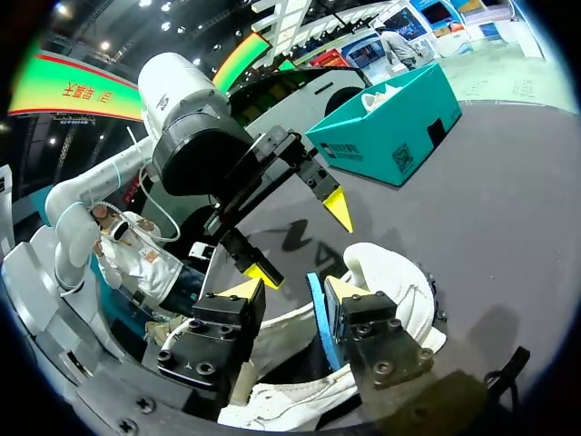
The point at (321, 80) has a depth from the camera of 223.1 centimetres.
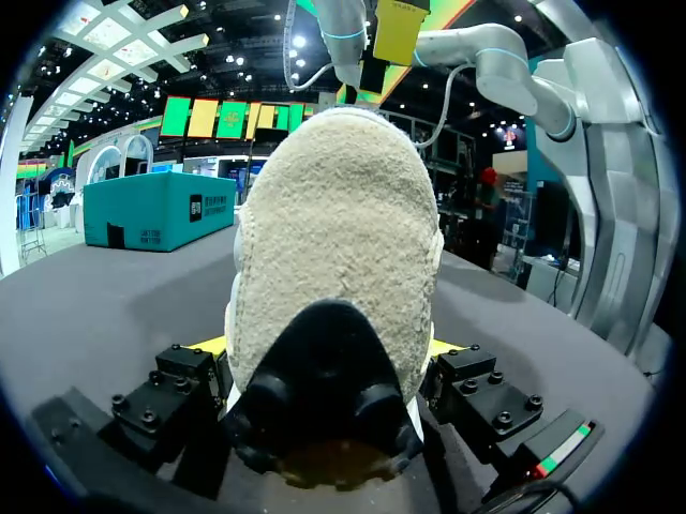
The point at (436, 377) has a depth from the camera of 7.5 centimetres.
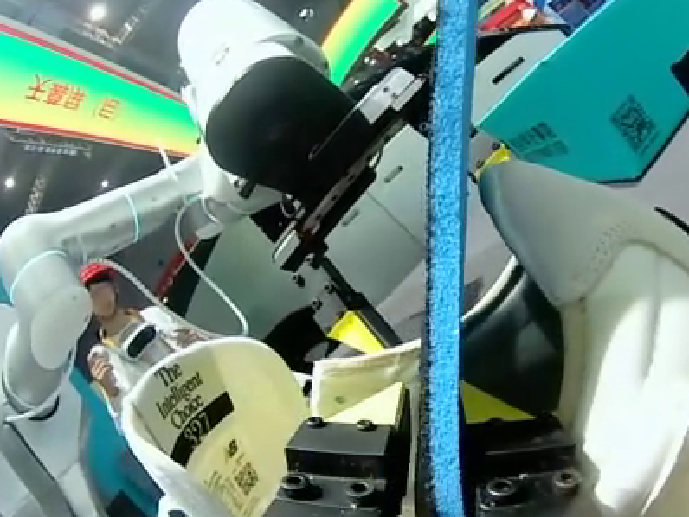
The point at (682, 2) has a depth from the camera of 19.5 centimetres.
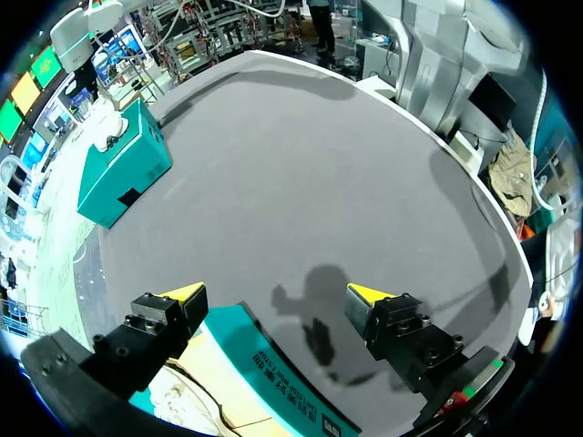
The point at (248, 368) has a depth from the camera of 16.1 centimetres.
